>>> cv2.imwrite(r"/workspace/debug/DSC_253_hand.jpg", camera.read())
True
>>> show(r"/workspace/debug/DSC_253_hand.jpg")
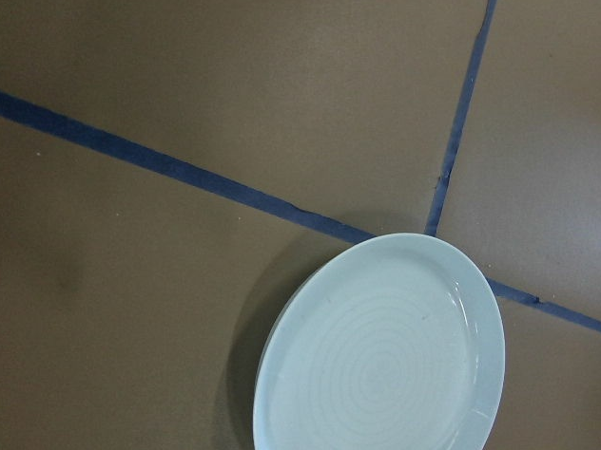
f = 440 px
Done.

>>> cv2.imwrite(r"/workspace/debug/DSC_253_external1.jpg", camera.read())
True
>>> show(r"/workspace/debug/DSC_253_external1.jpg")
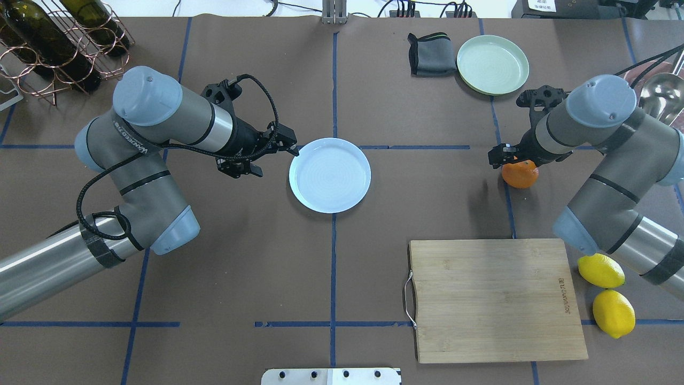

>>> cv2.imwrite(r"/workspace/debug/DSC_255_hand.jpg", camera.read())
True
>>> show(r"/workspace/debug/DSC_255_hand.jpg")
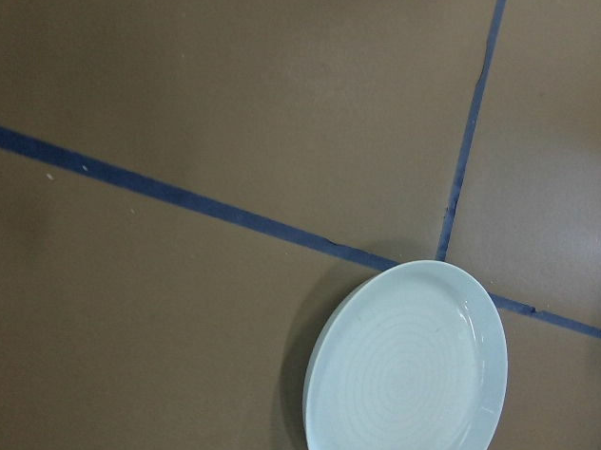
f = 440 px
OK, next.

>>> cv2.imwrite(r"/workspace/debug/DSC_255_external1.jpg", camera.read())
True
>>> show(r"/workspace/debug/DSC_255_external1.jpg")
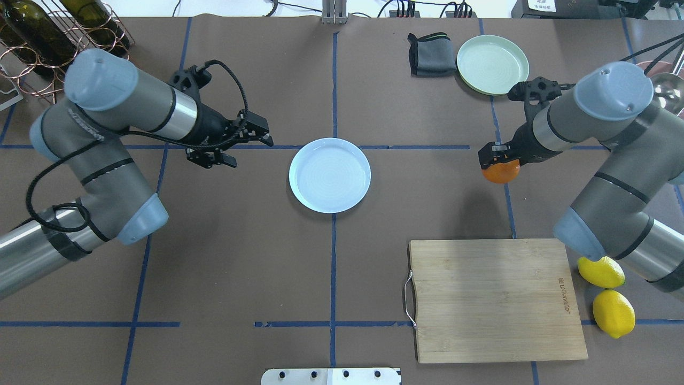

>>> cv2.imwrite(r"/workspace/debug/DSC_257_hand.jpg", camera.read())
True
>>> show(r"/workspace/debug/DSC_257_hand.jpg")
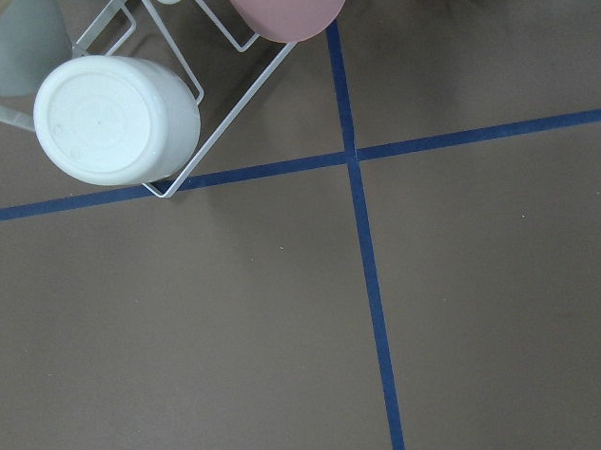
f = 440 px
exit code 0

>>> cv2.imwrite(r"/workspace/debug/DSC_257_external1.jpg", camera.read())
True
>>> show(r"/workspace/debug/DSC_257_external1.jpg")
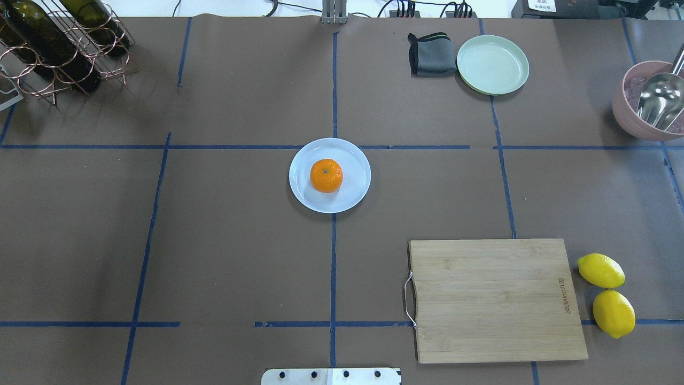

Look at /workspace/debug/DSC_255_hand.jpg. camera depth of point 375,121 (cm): 31.2
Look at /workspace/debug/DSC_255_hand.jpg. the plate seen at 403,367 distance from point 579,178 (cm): 26.4
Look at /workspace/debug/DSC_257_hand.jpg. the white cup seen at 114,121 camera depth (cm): 19.4
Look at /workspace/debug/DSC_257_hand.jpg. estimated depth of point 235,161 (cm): 35.4
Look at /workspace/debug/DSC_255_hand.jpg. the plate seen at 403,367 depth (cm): 32.9
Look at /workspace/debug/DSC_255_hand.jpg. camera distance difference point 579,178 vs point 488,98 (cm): 6.3
